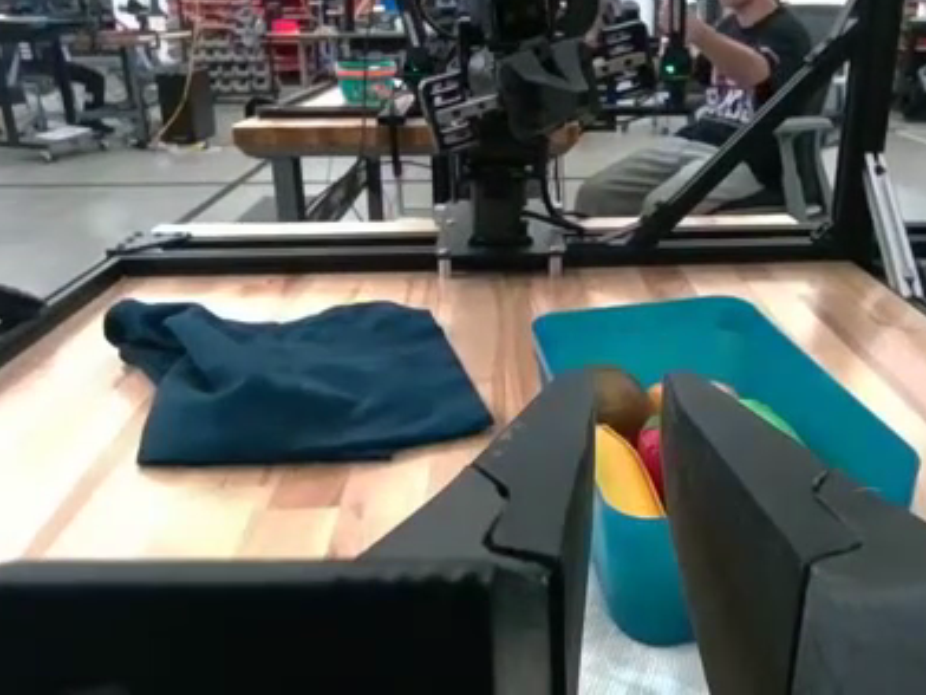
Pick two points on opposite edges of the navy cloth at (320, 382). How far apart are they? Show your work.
True size: about 19.7 cm
Edges: (157, 382), (471, 382)
Size in the image = 471 - 157 = 314 px
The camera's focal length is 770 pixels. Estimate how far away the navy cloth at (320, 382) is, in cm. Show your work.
Distance from the camera = focal length * true size / size in the image = 770 * 19.7 / 314 = 48.3 cm
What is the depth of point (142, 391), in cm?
51.6
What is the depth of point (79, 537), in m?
0.373
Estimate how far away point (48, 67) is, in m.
5.023
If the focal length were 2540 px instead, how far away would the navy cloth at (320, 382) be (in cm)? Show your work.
Distance from the camera = focal length * true size / size in the image = 2540 * 19.7 / 314 = 159.4 cm
